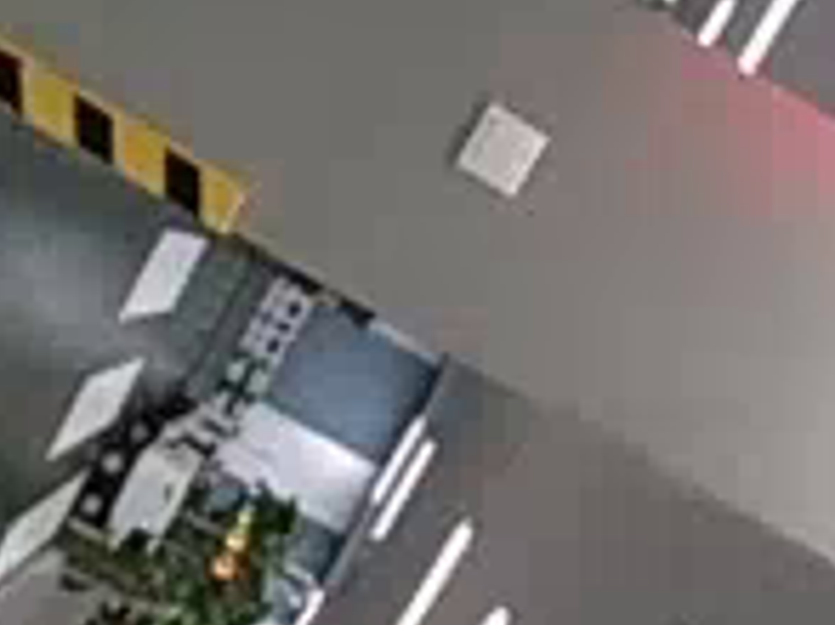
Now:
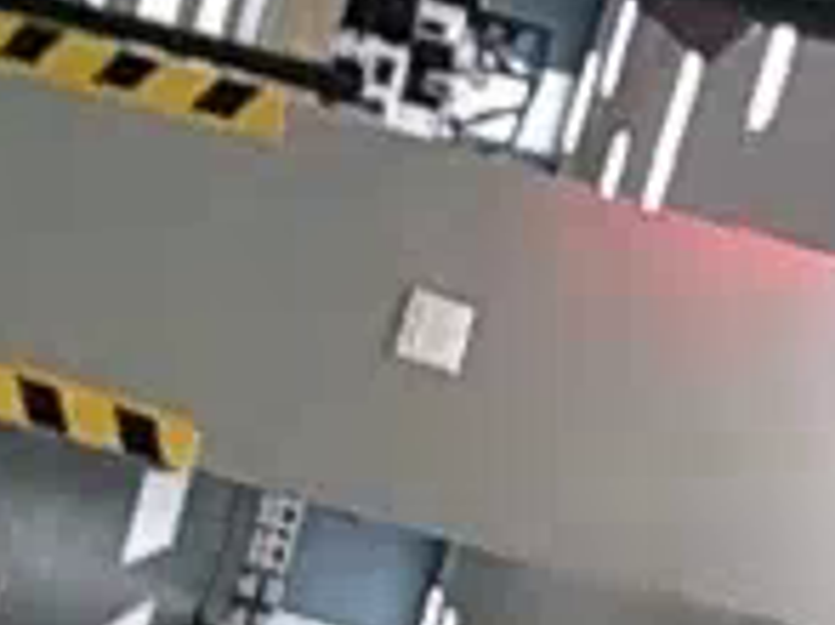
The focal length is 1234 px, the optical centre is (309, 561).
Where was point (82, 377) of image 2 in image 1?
[139, 112]
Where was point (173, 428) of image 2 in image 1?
[218, 187]
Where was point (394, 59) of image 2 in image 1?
out of view
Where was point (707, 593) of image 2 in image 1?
[697, 476]
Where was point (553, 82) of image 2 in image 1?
out of view
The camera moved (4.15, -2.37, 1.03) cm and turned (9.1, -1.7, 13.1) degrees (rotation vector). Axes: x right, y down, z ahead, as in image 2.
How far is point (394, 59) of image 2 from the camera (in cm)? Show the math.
Match in image 1: out of view, so can't triangulate
Estimated depth ≈ 760.7 cm
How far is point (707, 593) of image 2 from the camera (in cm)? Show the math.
Match in image 1: (697, 476)
Lens distortion: small
Corrected for the turn = (697, 476) rotated by (-9.1, 1.7, -13.1) degrees = (728, 580)
Disparity in x = 728 - 707 = 21 px
Pixels from centre = 728 - 309 = 419 px
Depth = (focal length × move right - pixels from centre × move ahead) / disparity = (1234 × 4.15 - 419 × 1.03) / 21 = (5121.1 - 431.57) / 21 = 4689.53 / 21 = 223.3 cm
